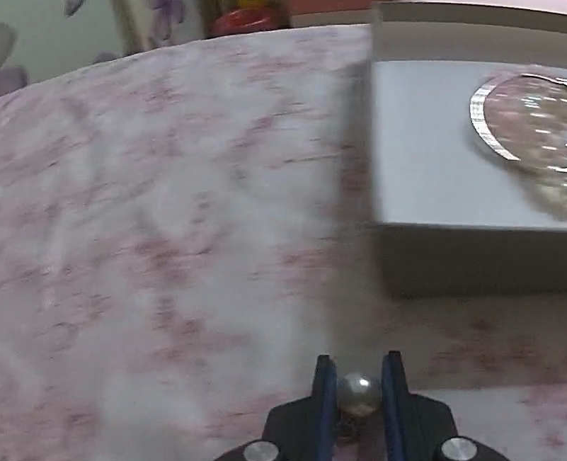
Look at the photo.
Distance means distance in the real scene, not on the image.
Query: The spot at pixel column 535, row 122 from the spot at pixel column 100, row 96, distance?
Result: 30.2 centimetres.
Query: Estimate the camera's range to the spot at pixel column 199, row 291.
Result: 16.1 centimetres.
Query: distance camera the spot at pixel column 100, row 96
Result: 31.4 centimetres.
Query: Who is nearer to the camera, the spot at pixel column 408, row 16 or the spot at pixel column 64, row 86?
Result: The spot at pixel column 408, row 16.
